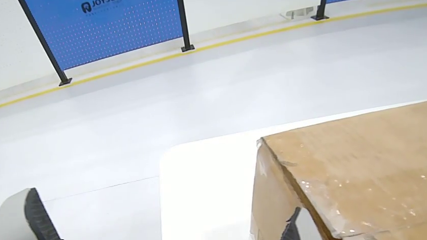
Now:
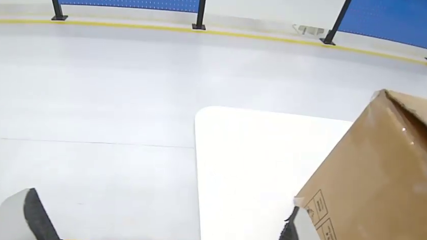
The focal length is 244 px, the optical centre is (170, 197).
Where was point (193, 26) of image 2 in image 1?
[182, 49]
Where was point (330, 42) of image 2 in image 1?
[323, 17]
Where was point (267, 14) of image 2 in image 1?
[250, 14]
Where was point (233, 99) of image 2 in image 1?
[234, 107]
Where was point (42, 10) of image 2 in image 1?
[51, 79]
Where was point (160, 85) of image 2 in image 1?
[162, 115]
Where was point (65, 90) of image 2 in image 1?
[80, 145]
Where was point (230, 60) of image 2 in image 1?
[224, 69]
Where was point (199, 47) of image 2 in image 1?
[191, 68]
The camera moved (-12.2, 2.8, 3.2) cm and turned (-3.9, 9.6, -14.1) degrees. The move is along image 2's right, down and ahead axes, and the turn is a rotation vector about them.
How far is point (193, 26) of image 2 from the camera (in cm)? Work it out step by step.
In image 1: (182, 49)
Lens distortion: too large to triangulate
Depth ≈ 241.5 cm
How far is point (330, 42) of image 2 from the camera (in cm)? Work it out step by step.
In image 1: (323, 17)
Lens distortion: too large to triangulate
Depth ≈ 248.7 cm
